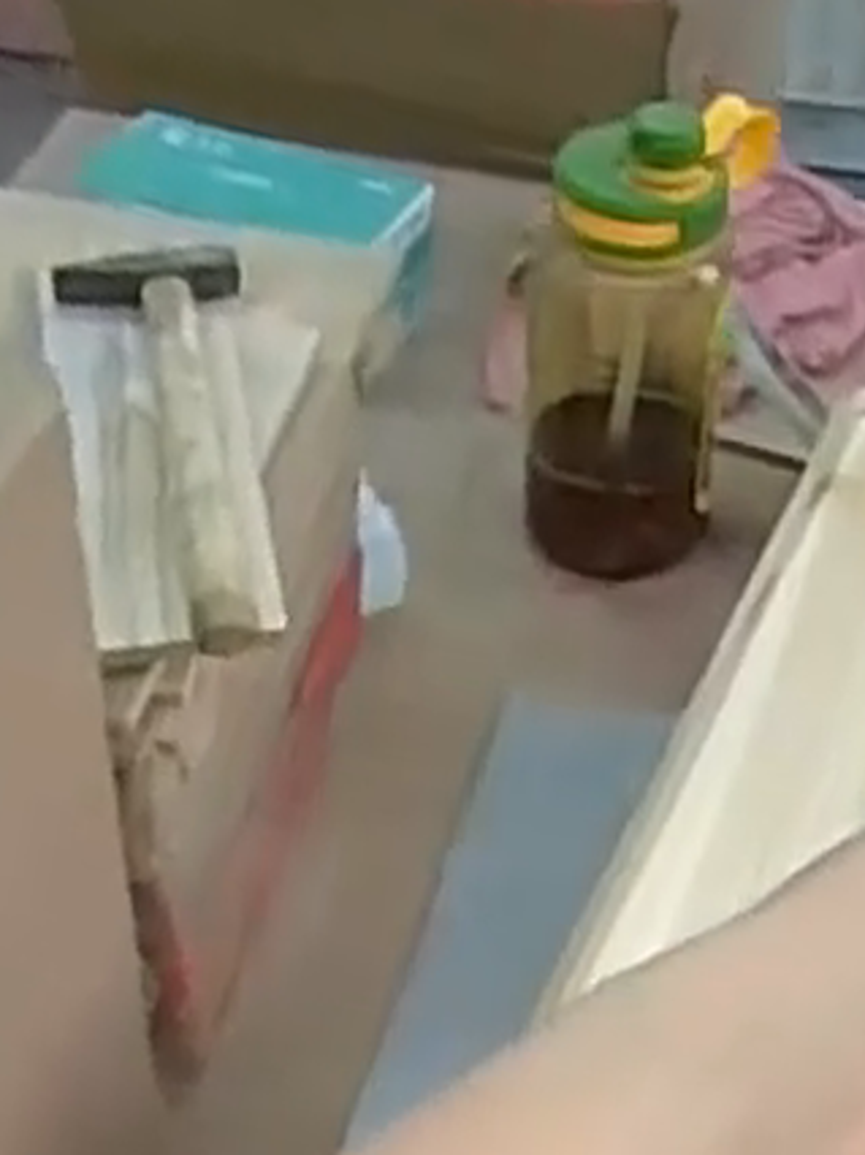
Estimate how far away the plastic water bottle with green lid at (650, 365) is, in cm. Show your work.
Opposite edges: (672, 100), (583, 576)
Real span across the line of sight ≈ 25.3 cm
Span in the image = √((672 − 583)² + (576 − 100)²) = 484 px
Focal length ≈ 2150 px
Distance from the camera = focal length × real span ÷ span in the image = 2150 × 25.3 ÷ 484 = 112.4 cm
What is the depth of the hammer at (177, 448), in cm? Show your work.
Opposite edges: (151, 248), (205, 652)
Real span across the line of sight ≈ 15.7 cm
Span in the image = √((205 − 151)² + (652 − 248)²) = 408 px
Distance from the camera = focal length × real span ÷ span in the image = 2150 × 15.7 ÷ 408 = 82.7 cm
